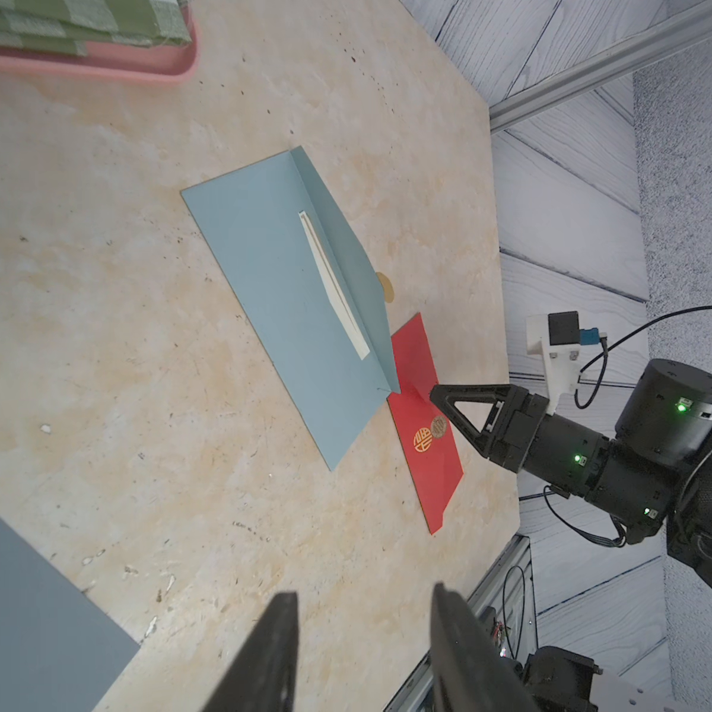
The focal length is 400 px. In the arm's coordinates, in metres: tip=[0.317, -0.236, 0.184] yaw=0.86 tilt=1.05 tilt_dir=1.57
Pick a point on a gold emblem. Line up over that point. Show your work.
Gold emblem: pixel (420, 440)
Going straight down, the gripper lands at: (82, 518)
Error right in the image ≈ 0.338 m
Error up in the image ≈ 0.032 m
Image right, in the arm's axes = (cos(yaw), sin(yaw)) = (cos(0.86), sin(0.86)) = (0.652, 0.758)
Image up, in the arm's axes = (-sin(yaw), cos(yaw)) = (-0.758, 0.652)
Move = error right × image right + error up × image up = 0.338 × (0.652, 0.758) + 0.032 × (-0.758, 0.652) = (0.196, 0.277) m
Goal = tip + move = (0.317, -0.236) + (0.196, 0.277) = (0.513, 0.041) m
Length of the move = √(0.196² + 0.277²) = 0.339 m
Lined up to begin with (within 0.02 m)? 0.339 ≥ 0.02, so no
